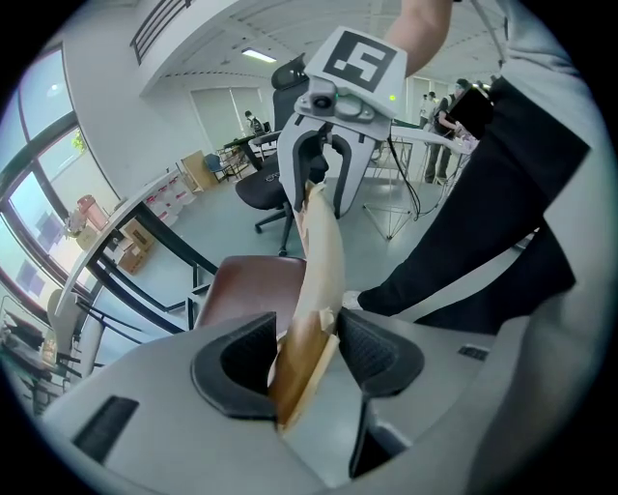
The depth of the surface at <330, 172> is one hundred seventy-one centimetres.
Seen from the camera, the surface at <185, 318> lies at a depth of eighty-two centimetres.
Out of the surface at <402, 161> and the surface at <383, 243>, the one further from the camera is the surface at <402, 161>.
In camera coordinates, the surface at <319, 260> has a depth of ten centimetres.
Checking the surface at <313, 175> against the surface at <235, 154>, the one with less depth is the surface at <313, 175>.
